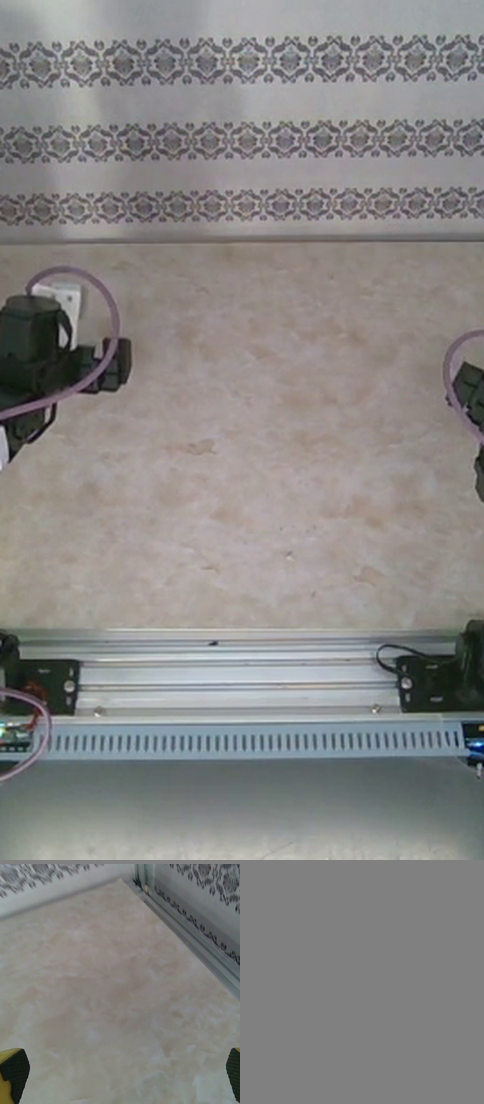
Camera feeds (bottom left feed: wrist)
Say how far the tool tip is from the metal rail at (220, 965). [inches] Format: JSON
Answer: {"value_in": 10.4}
